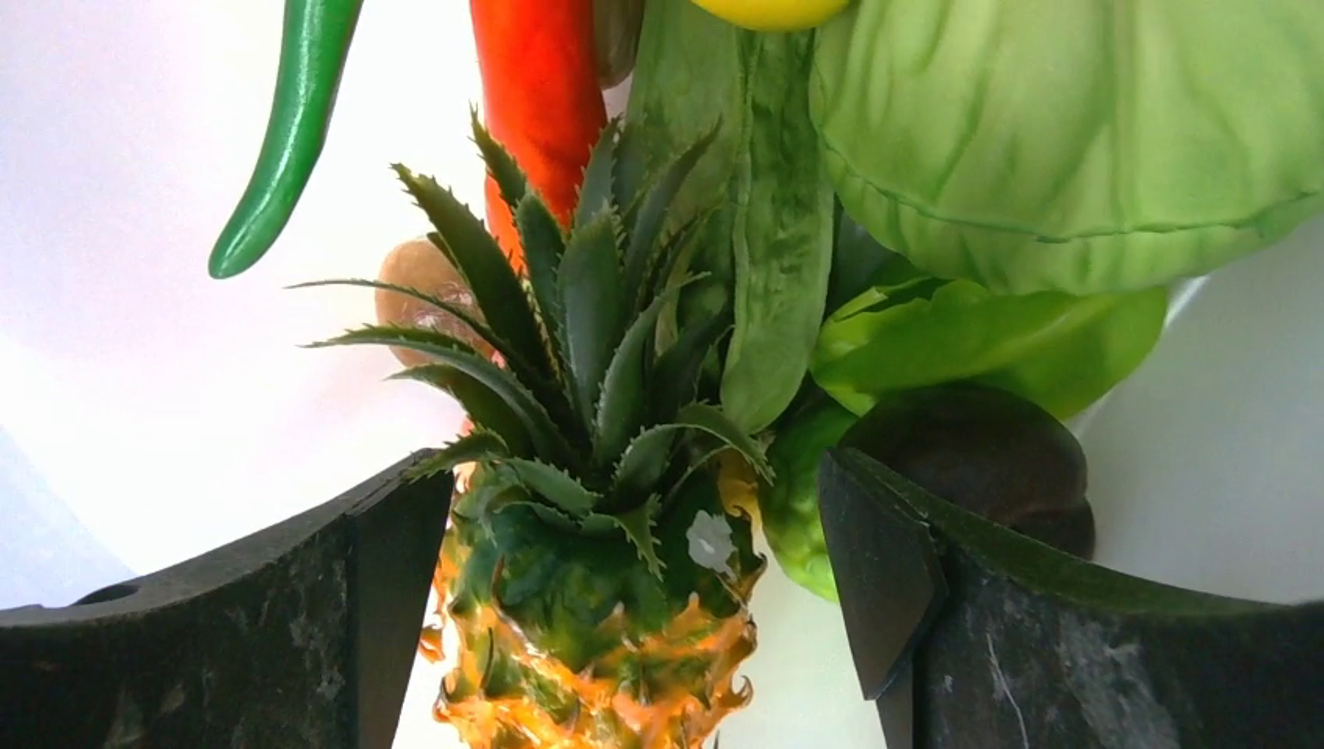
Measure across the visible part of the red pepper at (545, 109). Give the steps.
True size: about 2.8 cm
Endpoints: (484, 117), (602, 103)
Apparent size = sqrt((602 - 484)^2 + (117 - 103)^2) = 119 px
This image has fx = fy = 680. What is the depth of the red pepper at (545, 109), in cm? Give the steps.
Depth = focal length * true size / apparent size = 680 * 2.8 / 119 = 16.0 cm
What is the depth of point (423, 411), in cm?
32.1
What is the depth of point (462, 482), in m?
0.173
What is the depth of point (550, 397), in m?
0.157
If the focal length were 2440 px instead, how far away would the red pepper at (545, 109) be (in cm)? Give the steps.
Depth = focal length * true size / apparent size = 2440 * 2.8 / 119 = 57.4 cm
